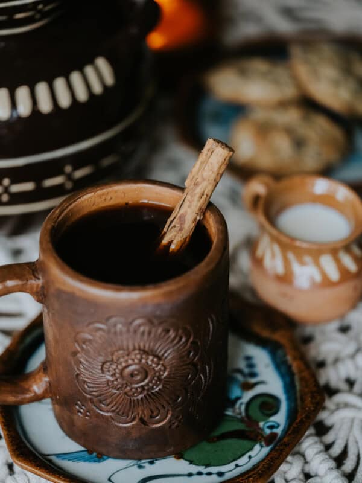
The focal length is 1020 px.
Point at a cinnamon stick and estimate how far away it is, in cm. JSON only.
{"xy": [195, 196], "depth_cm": 46.0}
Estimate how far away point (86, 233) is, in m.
0.474
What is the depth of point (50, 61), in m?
0.559
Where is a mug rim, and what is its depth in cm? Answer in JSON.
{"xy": [130, 290], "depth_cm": 42.2}
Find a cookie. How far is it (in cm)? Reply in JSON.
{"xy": [287, 140], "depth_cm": 69.4}
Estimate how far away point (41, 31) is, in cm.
56.5
